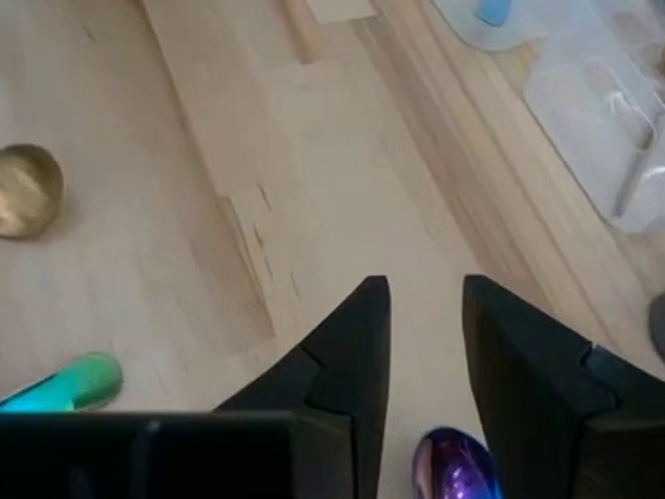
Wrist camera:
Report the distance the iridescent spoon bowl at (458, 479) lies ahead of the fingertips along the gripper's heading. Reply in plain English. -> Ignoring sideways offset, the iridescent spoon bowl at (458, 479) is ahead of the fingertips along the gripper's pointing direction by 0.066 m.
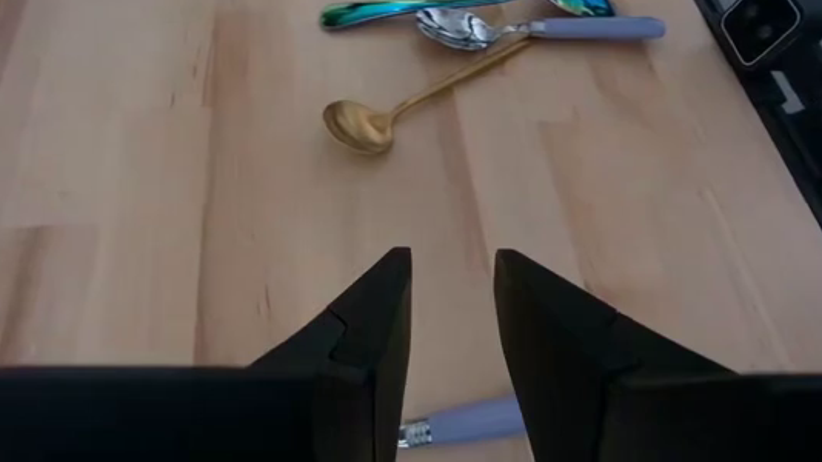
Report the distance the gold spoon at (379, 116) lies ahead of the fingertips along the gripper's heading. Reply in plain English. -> Ignoring sideways offset, the gold spoon at (379, 116) is ahead of the fingertips along the gripper's pointing direction by 0.177 m.
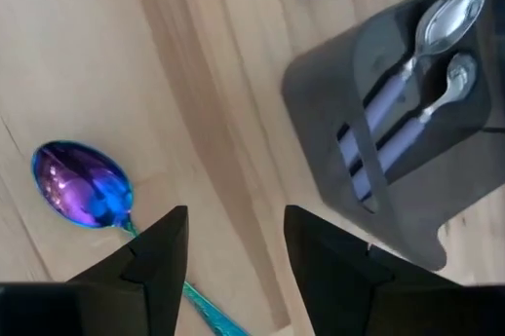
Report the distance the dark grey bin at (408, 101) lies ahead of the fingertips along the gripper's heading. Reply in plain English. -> Ignoring sideways offset, the dark grey bin at (408, 101) is ahead of the fingertips along the gripper's pointing direction by 0.147 m.
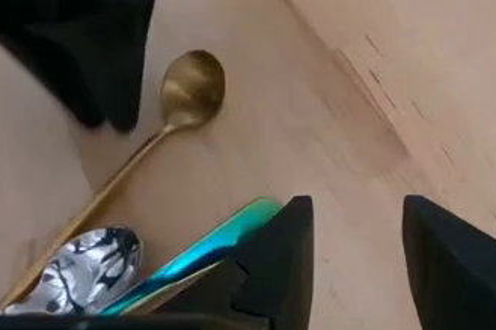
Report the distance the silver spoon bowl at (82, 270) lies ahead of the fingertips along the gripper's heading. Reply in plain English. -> Ignoring sideways offset, the silver spoon bowl at (82, 270) is ahead of the fingertips along the gripper's pointing direction by 0.071 m.
